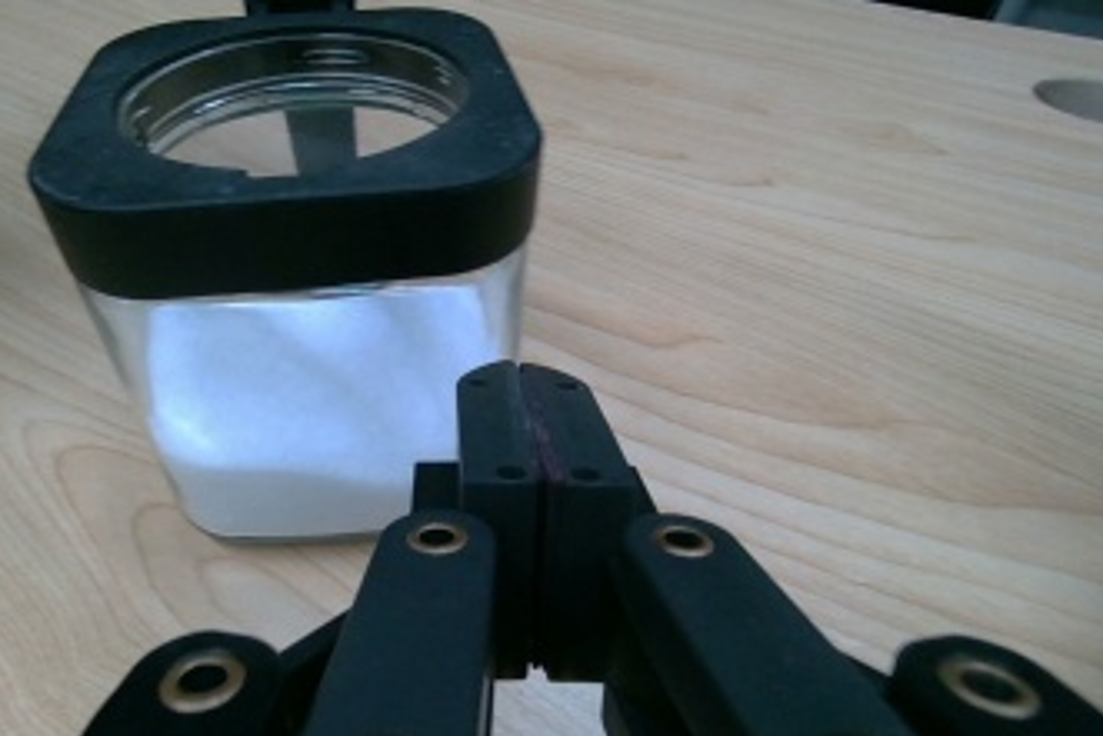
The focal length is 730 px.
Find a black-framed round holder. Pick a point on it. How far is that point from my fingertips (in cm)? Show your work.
Where the fingertips would meet: pixel (512, 441), depth ≈ 11.2 cm
Black-framed round holder: pixel (238, 271), depth ≈ 9.9 cm
Forward = object depth − fingertip depth = 9.9 − 11.2 = -1.3 cm
Right of the fingertips ≈ -3.8 cm
Down from the fingertips ≈ -2.4 cm
Distance = √(forward² + right² + down²) = √((-1.3)² + (-3.8)² + (-2.4)²) = 4.7 cm
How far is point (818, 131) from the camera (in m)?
0.287
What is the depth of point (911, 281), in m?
0.215
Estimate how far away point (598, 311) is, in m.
0.206
